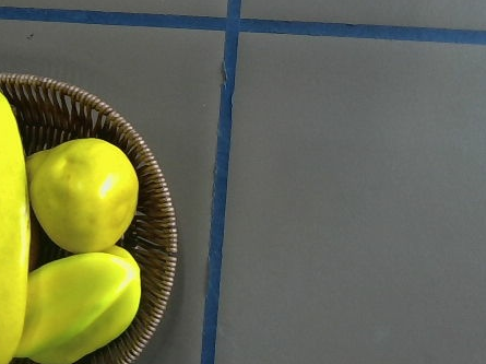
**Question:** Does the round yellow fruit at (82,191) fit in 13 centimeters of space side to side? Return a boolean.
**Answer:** True

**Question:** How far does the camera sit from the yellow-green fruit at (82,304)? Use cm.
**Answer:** That's 31.4 centimeters.

